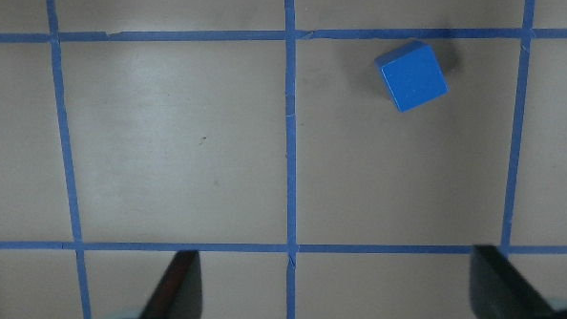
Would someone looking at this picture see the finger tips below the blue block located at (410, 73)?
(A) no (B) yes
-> B
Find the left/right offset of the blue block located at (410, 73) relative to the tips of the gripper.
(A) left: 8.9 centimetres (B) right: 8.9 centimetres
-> B
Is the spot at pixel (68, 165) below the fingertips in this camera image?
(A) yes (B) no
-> B
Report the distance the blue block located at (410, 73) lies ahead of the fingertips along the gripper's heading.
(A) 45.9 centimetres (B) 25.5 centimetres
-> B
